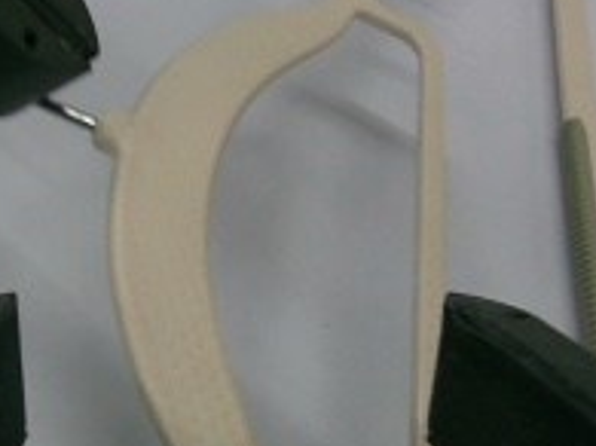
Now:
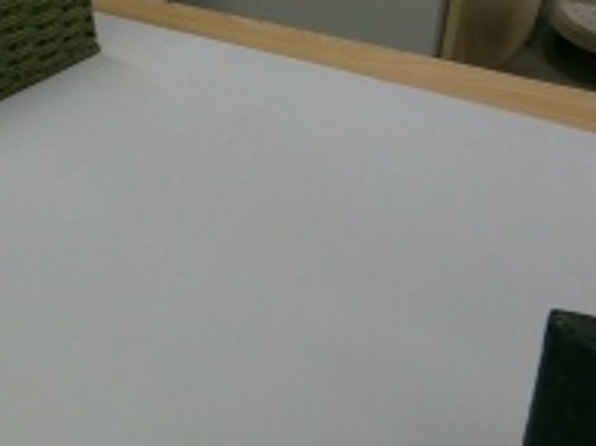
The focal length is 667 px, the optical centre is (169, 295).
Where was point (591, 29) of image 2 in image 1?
out of view
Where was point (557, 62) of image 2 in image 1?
out of view
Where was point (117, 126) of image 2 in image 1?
out of view
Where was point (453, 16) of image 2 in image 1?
out of view
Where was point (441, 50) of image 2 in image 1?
out of view
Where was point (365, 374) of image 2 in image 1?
out of view
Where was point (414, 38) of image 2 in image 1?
out of view
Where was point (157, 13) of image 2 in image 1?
out of view
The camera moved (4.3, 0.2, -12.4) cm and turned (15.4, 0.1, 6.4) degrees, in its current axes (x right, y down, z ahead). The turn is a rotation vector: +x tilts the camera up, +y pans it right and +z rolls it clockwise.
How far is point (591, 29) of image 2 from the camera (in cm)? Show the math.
Same point in image 1: out of view, so can't triangulate
Depth by eye ≈ 159.5 cm
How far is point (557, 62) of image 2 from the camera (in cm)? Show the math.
Same point in image 1: out of view, so can't triangulate
Depth by eye ≈ 172.3 cm
